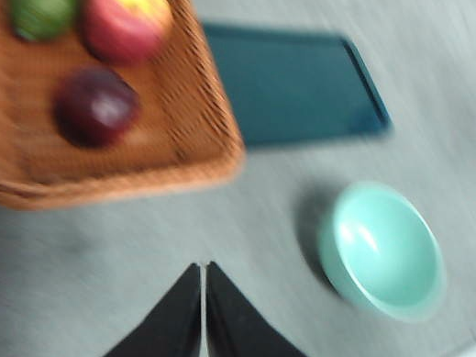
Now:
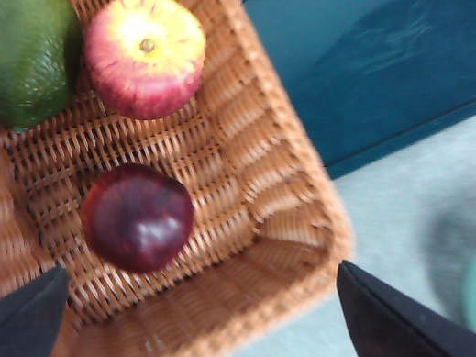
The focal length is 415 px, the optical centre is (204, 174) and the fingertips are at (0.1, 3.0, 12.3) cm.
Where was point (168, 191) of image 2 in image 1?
[122, 87]
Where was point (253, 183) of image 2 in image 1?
[181, 124]
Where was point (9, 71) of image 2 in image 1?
out of view
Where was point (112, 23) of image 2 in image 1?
out of view
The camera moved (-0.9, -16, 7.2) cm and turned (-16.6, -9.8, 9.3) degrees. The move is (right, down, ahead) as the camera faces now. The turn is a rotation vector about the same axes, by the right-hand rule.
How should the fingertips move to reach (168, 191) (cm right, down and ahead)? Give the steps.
Same point in image 1: (122, 87)
Lens distortion: small
Without the rotation = (122, 87) rotated by (16.6, 9.8, -9.3) degrees = (165, -36)
Parallax in y = -36 − 191 = -227 px
Pixels from centre = -36 − 174 = -210 px
Depth = (focal length × move down − pixels from centre × move ahead) / parallax = (415 × (-16) − (-210) × 7.2) / (-227) = (-6640 − (-1512)) / (-227) = -5128 / (-227) = 22.6 cm
Right of the camera = (x − centre x) × depth / focal length = (168 − 204) × 22.6 / 415 = -2.0 cm
Down from the camera = (y − centre y) × depth / focal length = (191 − 174) × 22.6 / 415 = 0.9 cm
From the fingertips = (right, down, depth) − fingertips = (-2.0, 0.9, 22.6) − (0.1, 3.0, 12.3) = (-2.1, -2.1, 10.3) cm
Between the fingers? no
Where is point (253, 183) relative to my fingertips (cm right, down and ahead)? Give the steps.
Same point in image 1: (181, 124)
Lens distortion: small
Without the rotation = (181, 124) rotated by (16.6, 9.8, -9.3) degrees = (235, -7)
Parallax in y = -7 − 183 = -190 px
Pixels from centre = -7 − 174 = -181 px
Depth = (focal length × move down − pixels from centre × move ahead) / parallax = (415 × (-16) − (-181) × 7.2) / (-190) = (-6640 − (-1303.2)) / (-190) = -5336.8 / (-190) = 28.1 cm
Right of the camera = (x − centre x) × depth / focal length = (253 − 204) × 28.1 / 415 = 3.3 cm
Down from the camera = (y − centre y) × depth / focal length = (183 − 174) × 28.1 / 415 = 0.6 cm
From the fingertips = (right, down, depth) − fingertips = (3.3, 0.6, 28.1) − (0.1, 3.0, 12.3) = (3.2, -2.4, 15.8) cm
Between the fingers? no
